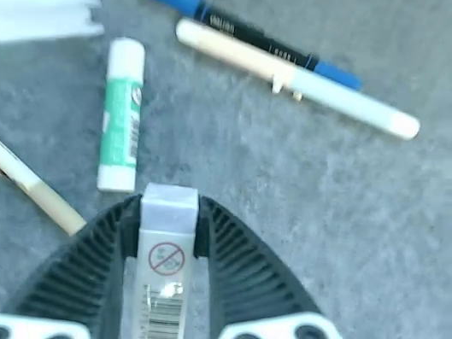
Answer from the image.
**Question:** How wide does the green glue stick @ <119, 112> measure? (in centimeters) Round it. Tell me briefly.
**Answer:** Approximately 2 cm.

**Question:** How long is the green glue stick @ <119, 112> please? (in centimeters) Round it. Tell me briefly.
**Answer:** It comes to about 8 cm.

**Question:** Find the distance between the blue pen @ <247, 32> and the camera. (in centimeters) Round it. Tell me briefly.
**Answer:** Depth: 22 cm.

